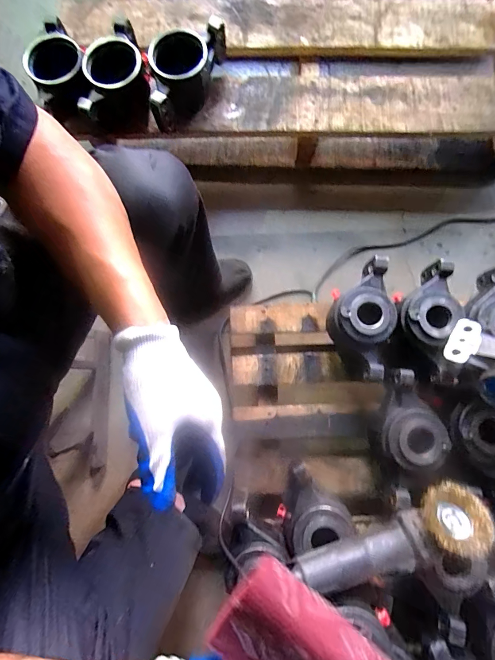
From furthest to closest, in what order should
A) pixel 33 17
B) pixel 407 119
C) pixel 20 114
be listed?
pixel 33 17, pixel 407 119, pixel 20 114

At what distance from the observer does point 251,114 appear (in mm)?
762

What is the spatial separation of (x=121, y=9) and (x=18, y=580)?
1.10 metres

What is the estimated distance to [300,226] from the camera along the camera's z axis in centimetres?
86.5

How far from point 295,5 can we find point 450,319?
78.8 cm

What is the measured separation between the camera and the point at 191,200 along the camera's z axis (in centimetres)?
39.4

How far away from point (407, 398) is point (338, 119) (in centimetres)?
61.2

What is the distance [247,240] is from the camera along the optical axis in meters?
0.86

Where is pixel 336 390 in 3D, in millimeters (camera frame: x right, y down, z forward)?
(194, 133, 755)

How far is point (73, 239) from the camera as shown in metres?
0.30

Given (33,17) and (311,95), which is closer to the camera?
(311,95)

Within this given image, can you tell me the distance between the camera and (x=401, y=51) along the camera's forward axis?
2.653 ft

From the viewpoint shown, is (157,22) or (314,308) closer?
(314,308)

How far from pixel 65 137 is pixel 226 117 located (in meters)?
0.54

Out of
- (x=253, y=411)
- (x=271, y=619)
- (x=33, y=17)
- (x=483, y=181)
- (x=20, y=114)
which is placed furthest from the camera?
(x=33, y=17)

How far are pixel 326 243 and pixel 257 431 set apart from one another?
0.48 m

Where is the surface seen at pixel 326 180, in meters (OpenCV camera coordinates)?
(0.196, -0.371, 0.864)

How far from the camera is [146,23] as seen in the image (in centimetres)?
79.7

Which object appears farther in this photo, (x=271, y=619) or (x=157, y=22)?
(x=157, y=22)

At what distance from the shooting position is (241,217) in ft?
2.89

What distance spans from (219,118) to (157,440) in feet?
2.41

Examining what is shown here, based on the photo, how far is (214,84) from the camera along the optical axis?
0.76 m

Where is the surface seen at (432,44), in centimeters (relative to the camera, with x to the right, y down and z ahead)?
(43.7, -67.2, 81.8)
